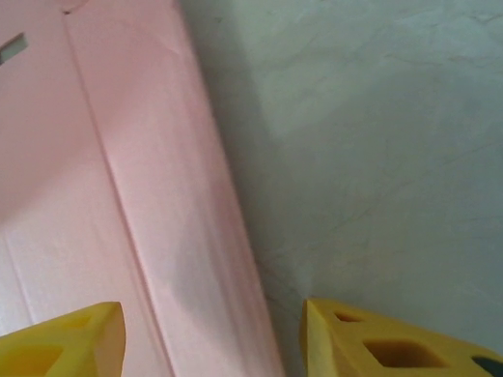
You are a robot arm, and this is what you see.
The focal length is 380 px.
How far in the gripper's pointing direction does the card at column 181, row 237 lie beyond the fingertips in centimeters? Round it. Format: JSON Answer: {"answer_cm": 2}
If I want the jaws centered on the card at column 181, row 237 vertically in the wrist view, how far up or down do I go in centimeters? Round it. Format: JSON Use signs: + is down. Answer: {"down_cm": -1}
